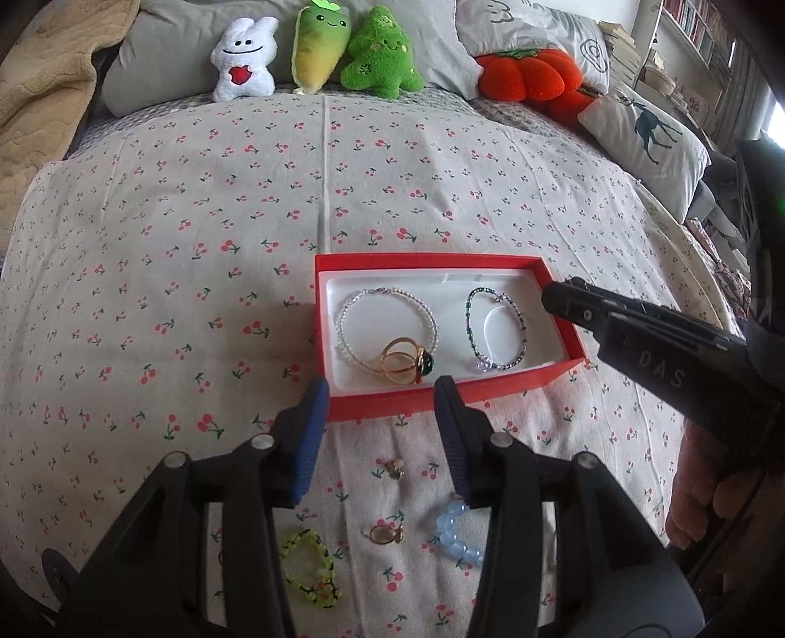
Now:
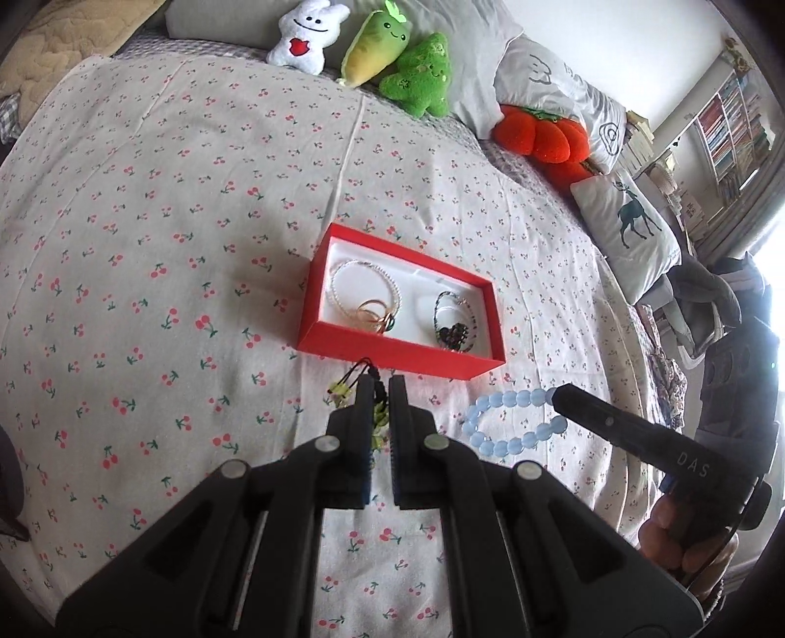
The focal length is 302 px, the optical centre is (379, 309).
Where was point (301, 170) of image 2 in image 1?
[278, 200]
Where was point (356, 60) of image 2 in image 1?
[305, 63]
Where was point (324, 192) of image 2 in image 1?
[309, 216]
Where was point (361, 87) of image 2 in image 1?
[323, 90]
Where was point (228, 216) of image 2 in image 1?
[207, 285]
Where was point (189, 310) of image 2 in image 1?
[188, 413]
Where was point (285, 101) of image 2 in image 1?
[239, 133]
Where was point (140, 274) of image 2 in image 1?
[131, 383]
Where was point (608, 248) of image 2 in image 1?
[638, 170]
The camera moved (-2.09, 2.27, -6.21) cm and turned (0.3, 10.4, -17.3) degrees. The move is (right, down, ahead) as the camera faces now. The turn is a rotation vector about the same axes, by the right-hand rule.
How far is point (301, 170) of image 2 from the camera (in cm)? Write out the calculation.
Same point in image 1: (278, 200)
Lens distortion: too large to triangulate
Depth by eye ≈ 32.2 cm
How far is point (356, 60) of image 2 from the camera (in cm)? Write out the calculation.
Same point in image 1: (305, 63)
Lens distortion: too large to triangulate
Depth by eye ≈ 42.7 cm
